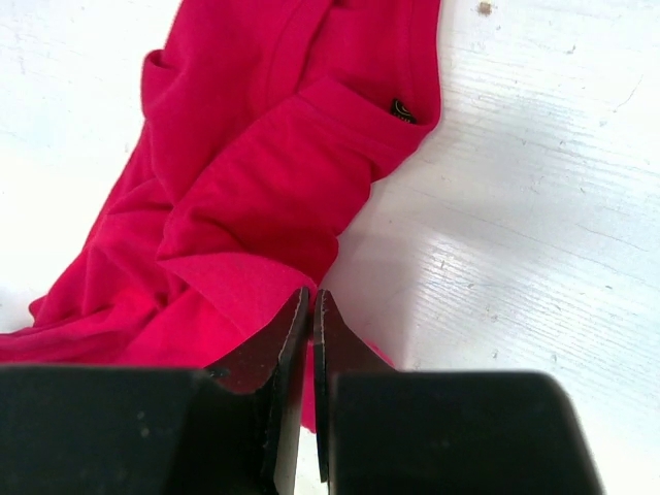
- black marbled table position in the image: Black marbled table not visible.
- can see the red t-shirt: Yes.
